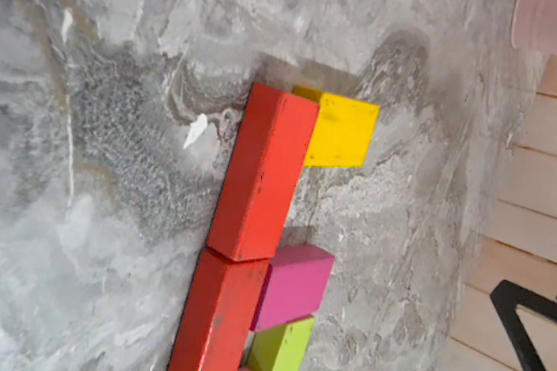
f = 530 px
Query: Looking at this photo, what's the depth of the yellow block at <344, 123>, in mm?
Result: 229 mm
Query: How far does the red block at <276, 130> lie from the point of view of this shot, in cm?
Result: 18.6 cm
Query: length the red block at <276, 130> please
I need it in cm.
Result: 5.8 cm
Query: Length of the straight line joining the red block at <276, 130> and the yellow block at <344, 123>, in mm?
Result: 56 mm
